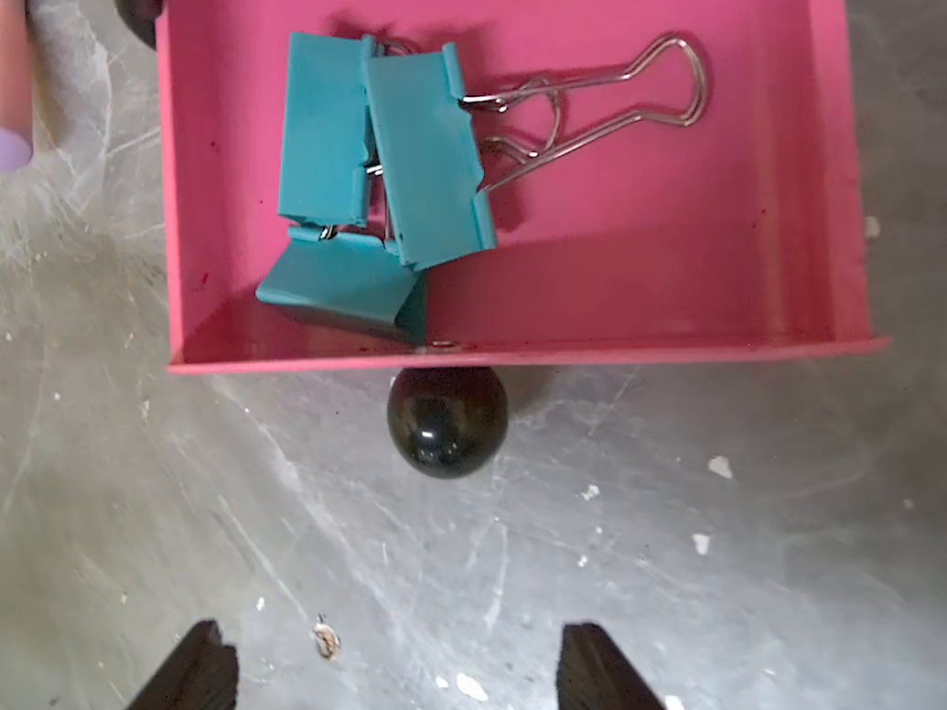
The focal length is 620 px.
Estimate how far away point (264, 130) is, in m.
0.21
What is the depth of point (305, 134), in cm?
18.1
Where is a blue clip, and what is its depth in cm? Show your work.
Location: (424, 134)
Opposite edges: (408, 55), (450, 260)
Span in pixels = √((450 − 408)² + (260 − 55)²) = 209 px
Actual span ≈ 5.1 cm
Depth = focal length × actual span / span in pixels = 620 × 5.1 / 209 = 15.1 cm
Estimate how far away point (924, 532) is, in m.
0.13
